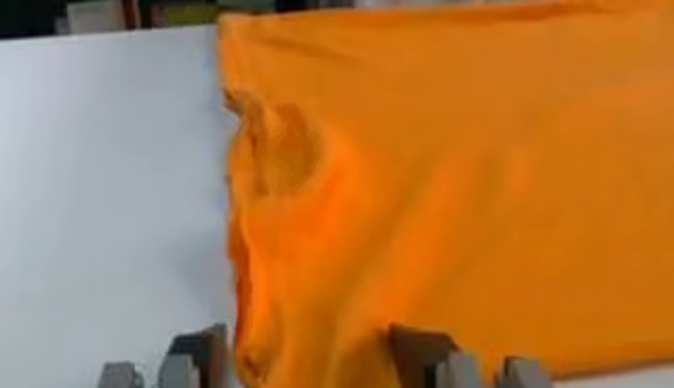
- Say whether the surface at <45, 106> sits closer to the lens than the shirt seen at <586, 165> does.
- no
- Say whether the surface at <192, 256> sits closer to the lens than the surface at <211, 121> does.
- yes
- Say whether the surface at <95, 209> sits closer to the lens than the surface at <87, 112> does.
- yes
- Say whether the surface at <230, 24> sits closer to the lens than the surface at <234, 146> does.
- no
